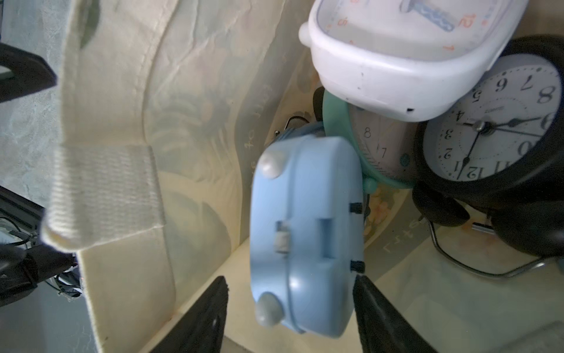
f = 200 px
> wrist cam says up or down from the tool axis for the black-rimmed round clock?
Up
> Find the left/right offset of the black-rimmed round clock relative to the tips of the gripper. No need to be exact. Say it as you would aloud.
One hundred six millimetres to the right
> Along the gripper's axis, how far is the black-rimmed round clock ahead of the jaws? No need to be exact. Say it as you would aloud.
Thirty-seven millimetres
